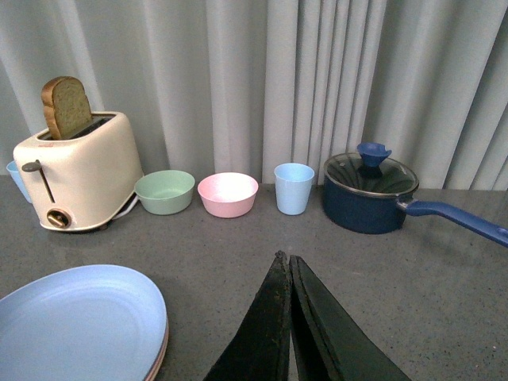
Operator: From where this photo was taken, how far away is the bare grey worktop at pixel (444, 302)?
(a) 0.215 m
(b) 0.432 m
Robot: b
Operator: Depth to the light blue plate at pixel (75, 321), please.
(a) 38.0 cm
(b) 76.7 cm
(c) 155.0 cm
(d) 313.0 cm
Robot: a
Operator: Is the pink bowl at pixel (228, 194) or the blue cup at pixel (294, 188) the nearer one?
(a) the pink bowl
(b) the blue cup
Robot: b
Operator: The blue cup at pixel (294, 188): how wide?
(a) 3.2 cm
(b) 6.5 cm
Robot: b
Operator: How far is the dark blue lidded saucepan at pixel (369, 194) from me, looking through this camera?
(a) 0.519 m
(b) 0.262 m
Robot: a
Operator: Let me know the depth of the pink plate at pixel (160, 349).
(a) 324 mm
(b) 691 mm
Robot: a
